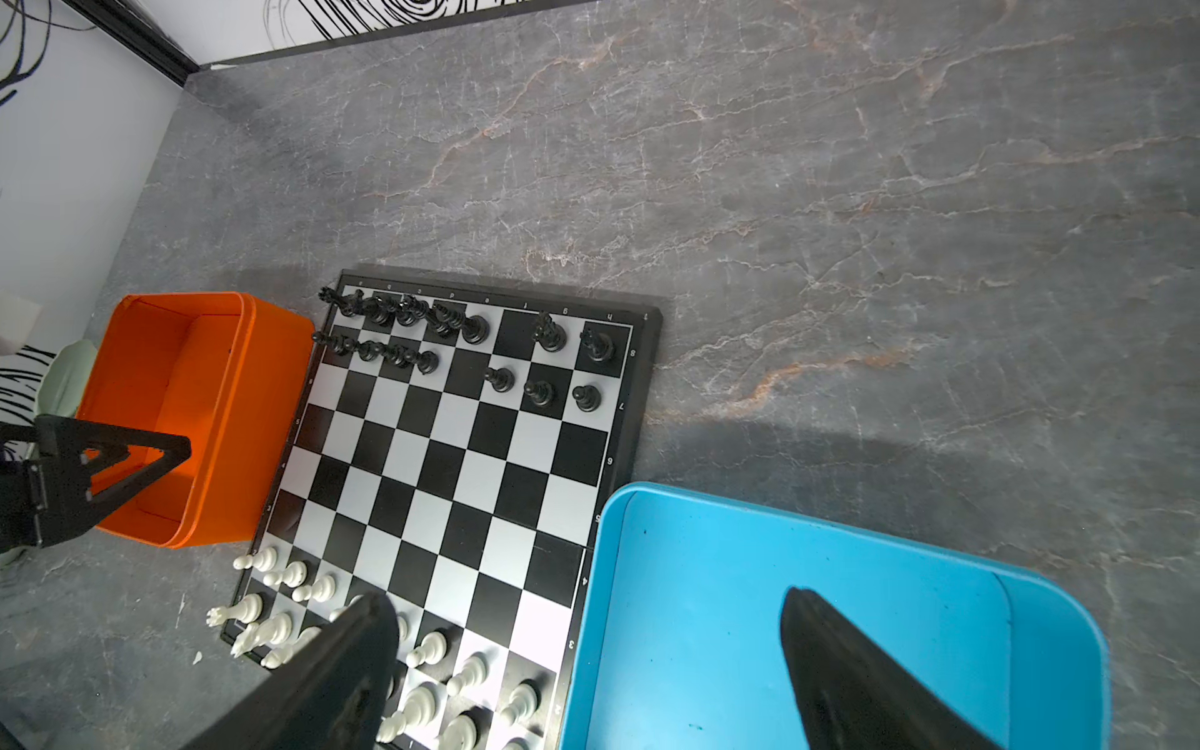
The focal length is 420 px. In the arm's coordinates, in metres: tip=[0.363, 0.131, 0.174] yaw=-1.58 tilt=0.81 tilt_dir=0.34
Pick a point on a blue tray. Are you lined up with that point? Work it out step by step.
Blue tray: pixel (681, 670)
Where the gripper would land if it went straight down: (677, 545)
Offset right in the picture ≈ -0.001 m
Offset up in the picture ≈ -0.059 m
Picture right, in the arm's axes = (cos(yaw), sin(yaw)) = (cos(-1.58), sin(-1.58)) = (-0.009, -1.000)
Picture up, in the arm's axes = (-sin(yaw), cos(yaw)) = (1.000, -0.009)
Move = offset right · picture right + offset up · picture up = -0.001 · (-0.009, -1.000) + (-0.059) · (1.000, -0.009) = (-0.059, 0.002) m
Target = tip + move = (0.363, 0.131) + (-0.059, 0.002) = (0.304, 0.133) m
Length of the move = √((-0.059)² + 0.002²) = 0.059 m
Lined up (within 0.02 m)? 0.059 ≥ 0.02, so no
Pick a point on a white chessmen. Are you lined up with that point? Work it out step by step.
White chessmen: pixel (247, 607)
Where the gripper would land if it went straight down: (677, 545)
Offset right in the picture ≈ -0.306 m
Offset up in the picture ≈ -0.044 m
Picture right, in the arm's axes = (cos(yaw), sin(yaw)) = (cos(-1.58), sin(-1.58)) = (-0.009, -1.000)
Picture up, in the arm's axes = (-sin(yaw), cos(yaw)) = (1.000, -0.009)
Move = offset right · picture right + offset up · picture up = -0.306 · (-0.009, -1.000) + (-0.044) · (1.000, -0.009) = (-0.041, 0.306) m
Target = tip + move = (0.363, 0.131) + (-0.041, 0.306) = (0.322, 0.437) m
Length of the move = √((-0.041)² + 0.306²) = 0.309 m
Lined up (within 0.02 m)? 0.309 ≥ 0.02, so no
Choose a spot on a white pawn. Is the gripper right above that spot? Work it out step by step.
White pawn: pixel (427, 654)
Where the gripper would land if it went straight down: (677, 545)
Offset right in the picture ≈ -0.147 m
Offset up in the picture ≈ -0.058 m
Picture right, in the arm's axes = (cos(yaw), sin(yaw)) = (cos(-1.58), sin(-1.58)) = (-0.009, -1.000)
Picture up, in the arm's axes = (-sin(yaw), cos(yaw)) = (1.000, -0.009)
Move = offset right · picture right + offset up · picture up = -0.147 · (-0.009, -1.000) + (-0.058) · (1.000, -0.009) = (-0.057, 0.148) m
Target = tip + move = (0.363, 0.131) + (-0.057, 0.148) = (0.306, 0.279) m
Length of the move = √((-0.057)² + 0.148²) = 0.159 m
Lined up (within 0.02 m)? 0.159 ≥ 0.02, so no
